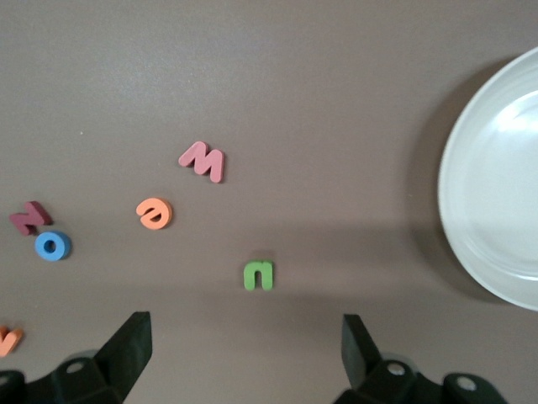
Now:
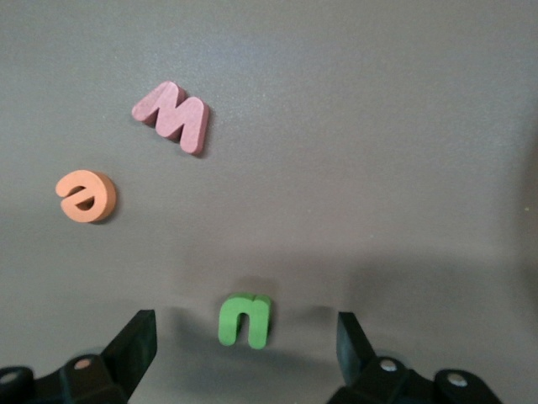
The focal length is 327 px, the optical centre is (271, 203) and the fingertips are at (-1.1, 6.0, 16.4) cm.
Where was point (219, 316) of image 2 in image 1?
[244, 274]
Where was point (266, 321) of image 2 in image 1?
[271, 274]
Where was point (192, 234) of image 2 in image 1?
[221, 229]
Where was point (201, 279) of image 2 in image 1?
[230, 254]
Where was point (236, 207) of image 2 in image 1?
[247, 210]
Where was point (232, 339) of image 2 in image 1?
[252, 286]
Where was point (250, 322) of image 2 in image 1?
[261, 275]
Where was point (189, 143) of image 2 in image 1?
[215, 177]
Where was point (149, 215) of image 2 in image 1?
[194, 220]
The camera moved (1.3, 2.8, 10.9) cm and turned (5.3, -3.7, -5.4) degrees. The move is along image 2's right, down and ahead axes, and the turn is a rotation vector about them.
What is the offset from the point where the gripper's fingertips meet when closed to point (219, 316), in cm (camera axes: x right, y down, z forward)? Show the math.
In image 1: (244, 274)
Lens distortion: small
With the camera's turn undone = (244, 274) rotated by (-5.3, 3.7, 5.4) degrees = (257, 304)
Parallax in x = 257 − 219 = 38 px
Pixels from centre = 257 − 271 = -14 px
Depth = (focal length × move right − pixels from centre × move ahead) ÷ parallax = (327 × 1.3 − (-14) × 10.9) ÷ 38 = (425.1 − (-152.6)) ÷ 38 = 577.7 ÷ 38 = 15.2 cm
Right of the camera = (x − centre x) × depth ÷ focal length = (219 − 271) × 15.2 ÷ 327 = -2.4 cm
Down from the camera = (y − centre y) × depth ÷ focal length = (316 − 203) × 15.2 ÷ 327 = 5.3 cm
Offset = (right, down, depth) − fingertips = (-2.4, 5.3, 15.2) − (-1.1, 6.0, 16.4) = (-1.3, -0.7, -1.2) cm
Between the fingers? yes
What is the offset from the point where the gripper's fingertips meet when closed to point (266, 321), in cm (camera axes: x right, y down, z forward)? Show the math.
In image 1: (271, 274)
Lens distortion: small, but there's too little parallax to triangulate reliably
Estimated depth ≈ 15.2 cm
Right of the camera = (x − centre x) × depth ÷ focal length = (266 − 271) × 15.2 ÷ 327 = -0.2 cm
Down from the camera = (y − centre y) × depth ÷ focal length = (321 − 203) × 15.2 ÷ 327 = 5.5 cm
Offset = (right, down, depth) − fingertips = (-0.2, 5.5, 15.2) − (-1.1, 6.0, 16.4) = (0.9, -0.5, -1.2) cm
Between the fingers? yes
